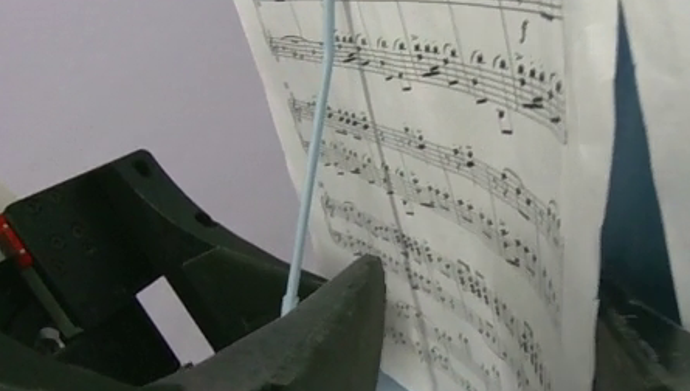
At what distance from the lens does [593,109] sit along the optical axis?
0.10 meters

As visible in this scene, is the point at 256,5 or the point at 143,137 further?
the point at 143,137

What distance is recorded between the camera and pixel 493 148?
15.6 centimetres

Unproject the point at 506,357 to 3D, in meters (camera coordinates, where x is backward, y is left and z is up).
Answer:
(-0.193, -0.047, -0.048)

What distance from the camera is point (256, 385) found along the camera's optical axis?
79mm

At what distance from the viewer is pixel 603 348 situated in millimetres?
94

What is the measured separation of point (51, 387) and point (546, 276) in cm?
13.5

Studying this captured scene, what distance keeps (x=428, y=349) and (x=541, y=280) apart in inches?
3.94

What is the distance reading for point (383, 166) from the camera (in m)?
0.21

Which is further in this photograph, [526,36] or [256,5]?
[256,5]

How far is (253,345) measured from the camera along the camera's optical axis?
0.10 meters

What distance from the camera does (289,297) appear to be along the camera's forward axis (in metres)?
0.25

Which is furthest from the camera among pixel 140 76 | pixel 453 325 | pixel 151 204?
pixel 140 76

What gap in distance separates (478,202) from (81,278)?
0.16m

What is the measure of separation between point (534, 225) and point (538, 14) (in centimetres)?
5.0

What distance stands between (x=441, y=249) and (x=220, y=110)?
58.8 centimetres

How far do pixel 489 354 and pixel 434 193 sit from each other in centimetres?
5.5

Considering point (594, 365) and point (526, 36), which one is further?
point (526, 36)

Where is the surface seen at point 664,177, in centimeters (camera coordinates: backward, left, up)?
(-9.6, -4.9, 0.3)

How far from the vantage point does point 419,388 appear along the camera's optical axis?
0.27m

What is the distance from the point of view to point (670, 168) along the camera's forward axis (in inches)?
3.70

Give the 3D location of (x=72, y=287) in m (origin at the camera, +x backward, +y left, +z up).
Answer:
(-0.256, 0.093, -0.032)

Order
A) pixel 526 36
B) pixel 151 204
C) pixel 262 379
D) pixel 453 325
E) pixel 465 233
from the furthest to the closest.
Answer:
pixel 151 204 → pixel 453 325 → pixel 465 233 → pixel 526 36 → pixel 262 379
